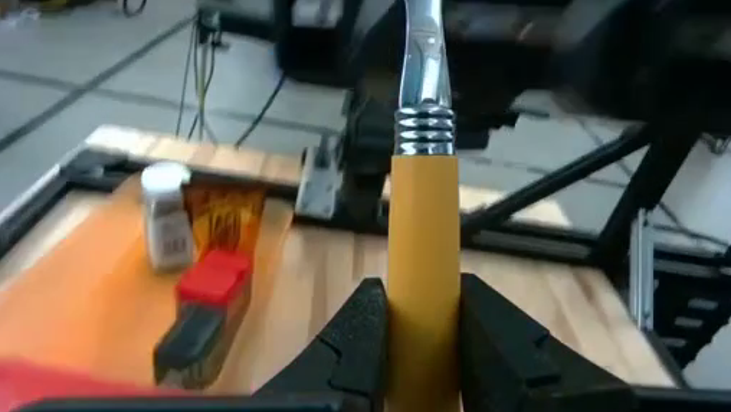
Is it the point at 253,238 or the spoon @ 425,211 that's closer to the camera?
the spoon @ 425,211
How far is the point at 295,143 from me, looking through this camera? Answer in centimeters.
approx. 272.7 cm
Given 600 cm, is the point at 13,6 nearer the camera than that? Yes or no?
yes
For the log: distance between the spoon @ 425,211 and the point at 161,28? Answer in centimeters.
approx. 467.0 cm
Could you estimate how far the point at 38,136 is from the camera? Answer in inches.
approx. 93.0 in
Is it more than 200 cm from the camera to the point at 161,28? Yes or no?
yes
